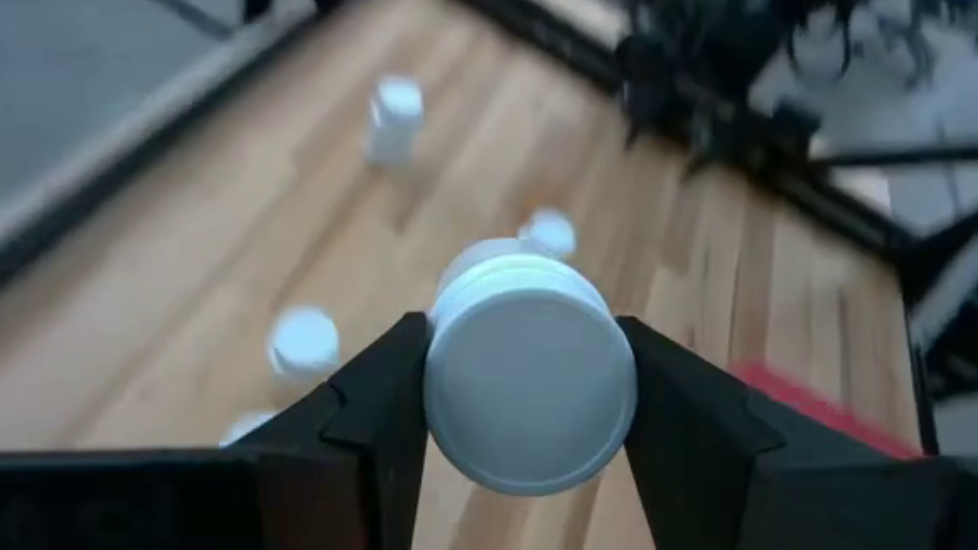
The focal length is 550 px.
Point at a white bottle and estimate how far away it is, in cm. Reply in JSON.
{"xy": [398, 97], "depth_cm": 44.0}
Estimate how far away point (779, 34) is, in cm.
44.2
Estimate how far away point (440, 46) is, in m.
0.606
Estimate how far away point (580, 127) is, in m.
0.615
